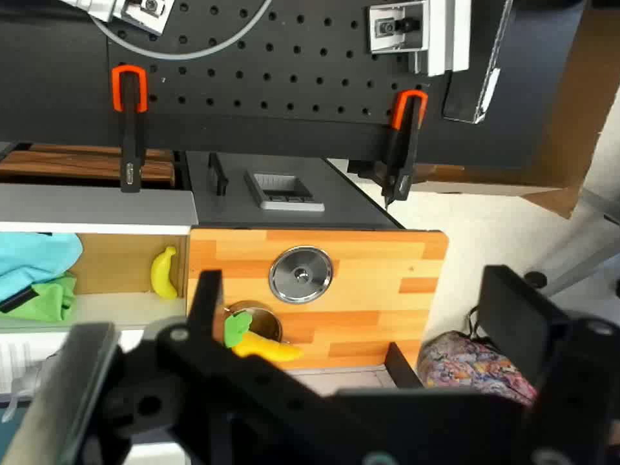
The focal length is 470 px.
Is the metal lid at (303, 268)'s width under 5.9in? Yes
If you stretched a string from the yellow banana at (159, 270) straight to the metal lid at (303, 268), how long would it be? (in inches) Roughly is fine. Approximately 9in
